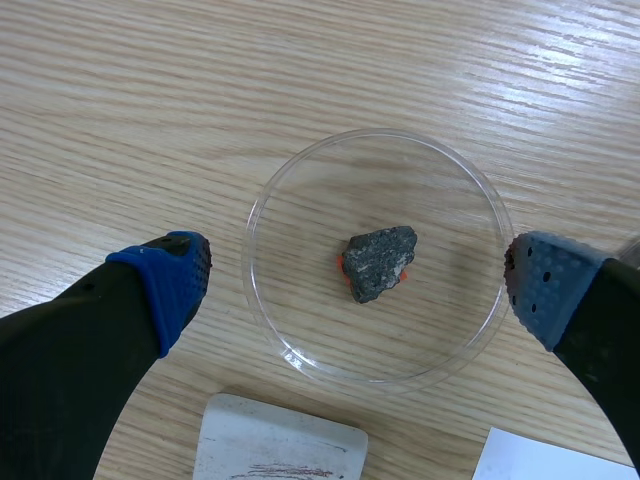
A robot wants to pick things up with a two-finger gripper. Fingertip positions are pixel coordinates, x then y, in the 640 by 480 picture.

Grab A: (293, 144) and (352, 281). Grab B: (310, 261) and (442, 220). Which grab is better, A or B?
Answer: B

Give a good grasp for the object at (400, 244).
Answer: [[313, 267], [447, 252]]

